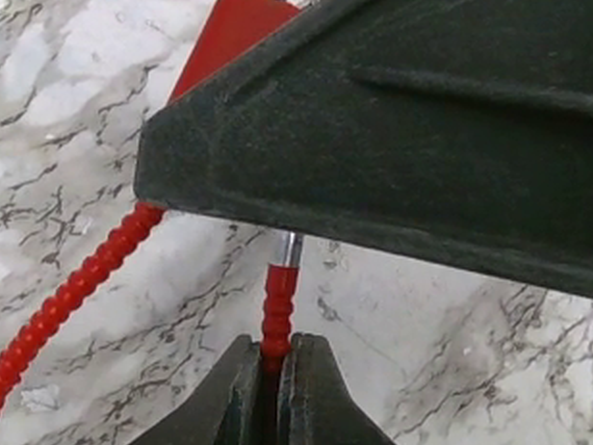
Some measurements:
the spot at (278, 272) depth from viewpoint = 133 millimeters
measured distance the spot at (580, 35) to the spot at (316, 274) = 176 millimeters
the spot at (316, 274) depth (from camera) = 268 millimeters
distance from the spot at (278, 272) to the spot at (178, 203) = 29 millimeters
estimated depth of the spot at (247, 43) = 125 millimeters
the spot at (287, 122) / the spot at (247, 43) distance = 25 millimeters
